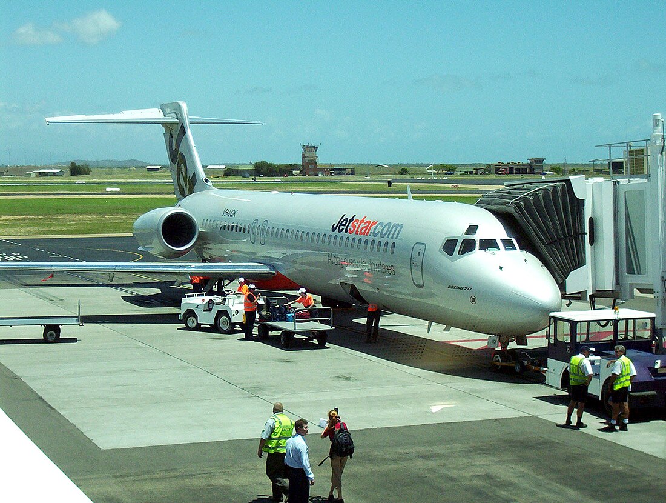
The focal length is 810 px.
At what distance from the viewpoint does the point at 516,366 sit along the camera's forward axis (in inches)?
771

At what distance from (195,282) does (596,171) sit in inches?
679

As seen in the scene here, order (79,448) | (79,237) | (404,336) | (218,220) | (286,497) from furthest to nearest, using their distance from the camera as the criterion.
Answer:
(79,237)
(218,220)
(404,336)
(79,448)
(286,497)

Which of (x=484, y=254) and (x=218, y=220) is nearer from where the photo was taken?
(x=484, y=254)

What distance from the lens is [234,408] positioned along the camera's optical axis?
53.1ft

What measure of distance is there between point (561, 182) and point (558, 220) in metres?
1.02

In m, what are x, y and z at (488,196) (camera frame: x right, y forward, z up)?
(4.32, 22.52, 1.52)

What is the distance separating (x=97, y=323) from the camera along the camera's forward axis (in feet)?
90.4

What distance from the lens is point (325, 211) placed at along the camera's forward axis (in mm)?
26797

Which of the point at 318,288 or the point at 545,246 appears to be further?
the point at 318,288

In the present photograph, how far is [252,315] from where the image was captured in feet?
81.5

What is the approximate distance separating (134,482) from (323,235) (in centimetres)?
1500

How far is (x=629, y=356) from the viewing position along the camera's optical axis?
16469mm

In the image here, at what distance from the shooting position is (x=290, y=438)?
10.7 m

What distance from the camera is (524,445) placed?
13758mm

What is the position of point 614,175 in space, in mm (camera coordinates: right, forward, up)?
(7279, 21031, 1967)

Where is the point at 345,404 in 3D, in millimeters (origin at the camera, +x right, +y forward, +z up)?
(254, 16609, -3125)

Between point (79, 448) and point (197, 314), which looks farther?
point (197, 314)

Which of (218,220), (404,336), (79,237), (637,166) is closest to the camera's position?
(637,166)

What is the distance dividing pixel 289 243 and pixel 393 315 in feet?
15.9

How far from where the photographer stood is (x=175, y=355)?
22.0 metres

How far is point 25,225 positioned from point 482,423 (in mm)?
65330

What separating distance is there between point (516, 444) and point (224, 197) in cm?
2299
